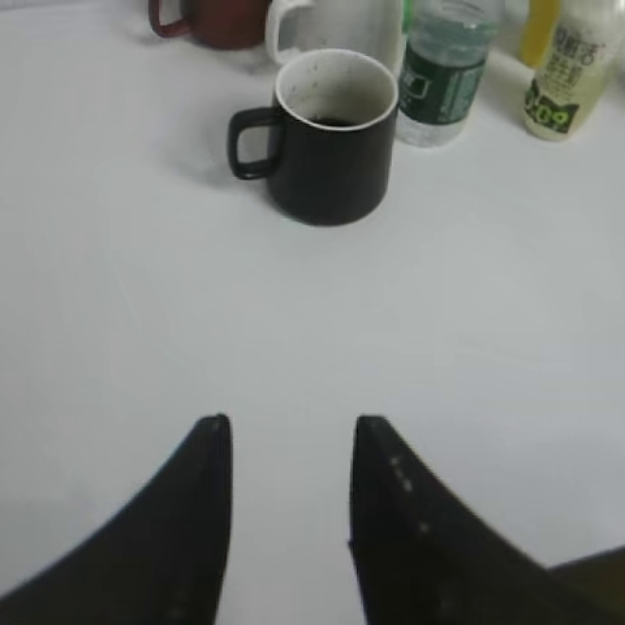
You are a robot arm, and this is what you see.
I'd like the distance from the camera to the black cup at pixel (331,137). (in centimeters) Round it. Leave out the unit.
39

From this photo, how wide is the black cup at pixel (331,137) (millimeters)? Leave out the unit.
108

